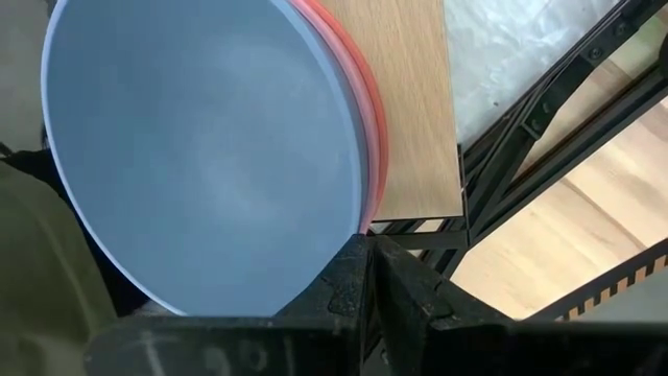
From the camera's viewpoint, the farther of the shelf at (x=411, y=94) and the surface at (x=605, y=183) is the surface at (x=605, y=183).
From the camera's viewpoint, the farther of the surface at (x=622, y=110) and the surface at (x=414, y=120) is the surface at (x=622, y=110).
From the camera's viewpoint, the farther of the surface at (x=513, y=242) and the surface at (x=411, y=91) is the surface at (x=513, y=242).
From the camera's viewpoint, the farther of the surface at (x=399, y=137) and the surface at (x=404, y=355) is the surface at (x=399, y=137).
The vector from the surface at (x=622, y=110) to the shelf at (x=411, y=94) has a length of 21cm.
